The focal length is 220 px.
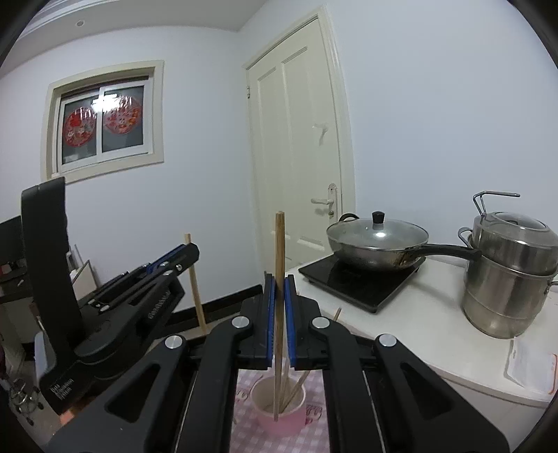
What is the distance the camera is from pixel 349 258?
0.548 metres

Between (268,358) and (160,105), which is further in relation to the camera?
(160,105)

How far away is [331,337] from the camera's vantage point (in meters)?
0.069

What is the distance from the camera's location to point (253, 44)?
1.248 meters

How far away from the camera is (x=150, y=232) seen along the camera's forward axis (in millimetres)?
1347

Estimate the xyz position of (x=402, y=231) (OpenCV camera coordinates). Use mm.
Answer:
(384, 12, 587)

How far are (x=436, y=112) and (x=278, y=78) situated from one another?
3.297 ft

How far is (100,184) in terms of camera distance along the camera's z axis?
43.03 inches

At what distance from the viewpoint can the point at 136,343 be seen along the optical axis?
2.98 inches

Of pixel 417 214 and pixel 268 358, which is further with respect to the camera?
pixel 417 214

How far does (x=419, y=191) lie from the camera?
2.178 feet

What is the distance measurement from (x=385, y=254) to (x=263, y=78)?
1.430 metres

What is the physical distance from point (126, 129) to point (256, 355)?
5.742 feet

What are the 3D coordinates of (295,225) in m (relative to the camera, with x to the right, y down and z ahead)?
(0.108, -0.010, 1.353)

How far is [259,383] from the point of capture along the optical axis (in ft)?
0.848

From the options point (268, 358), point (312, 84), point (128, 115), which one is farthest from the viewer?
point (128, 115)

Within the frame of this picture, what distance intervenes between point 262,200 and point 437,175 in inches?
48.77
